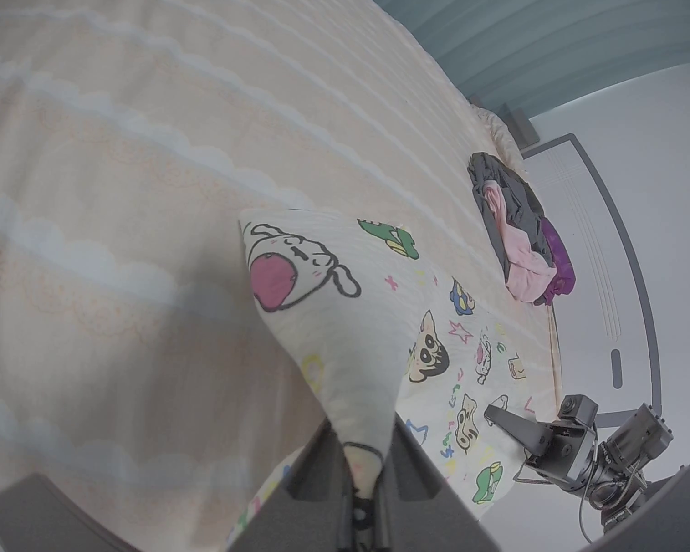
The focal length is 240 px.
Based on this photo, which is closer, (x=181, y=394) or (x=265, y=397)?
(x=181, y=394)

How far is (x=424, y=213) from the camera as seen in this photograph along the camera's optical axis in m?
0.247

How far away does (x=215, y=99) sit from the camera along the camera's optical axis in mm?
123

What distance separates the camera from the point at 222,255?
109mm

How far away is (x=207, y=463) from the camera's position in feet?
0.250

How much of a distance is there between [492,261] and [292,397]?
1.326ft

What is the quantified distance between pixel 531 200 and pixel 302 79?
2.272ft

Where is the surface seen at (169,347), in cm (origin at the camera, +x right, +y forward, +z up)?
(-7.4, 8.4, -2.9)

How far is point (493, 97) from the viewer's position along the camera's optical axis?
1.145 meters

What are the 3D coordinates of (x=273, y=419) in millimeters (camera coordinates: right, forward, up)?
(-36, 102, -70)

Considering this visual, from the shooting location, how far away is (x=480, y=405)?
0.164 meters

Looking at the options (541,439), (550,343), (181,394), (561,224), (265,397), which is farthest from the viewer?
(561,224)

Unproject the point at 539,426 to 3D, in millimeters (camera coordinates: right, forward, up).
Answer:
(184, 154, -142)

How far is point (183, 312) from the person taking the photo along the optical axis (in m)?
0.091

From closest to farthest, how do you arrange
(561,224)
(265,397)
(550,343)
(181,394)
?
(181,394), (265,397), (550,343), (561,224)

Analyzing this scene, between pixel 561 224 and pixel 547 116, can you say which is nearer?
pixel 561 224

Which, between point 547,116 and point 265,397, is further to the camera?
point 547,116

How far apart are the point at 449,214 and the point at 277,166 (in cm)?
23.8

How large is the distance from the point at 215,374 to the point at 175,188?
0.298 ft

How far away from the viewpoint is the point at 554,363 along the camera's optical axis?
0.721 meters

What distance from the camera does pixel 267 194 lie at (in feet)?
0.438

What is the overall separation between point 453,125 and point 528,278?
0.406 metres

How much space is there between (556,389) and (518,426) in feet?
3.064
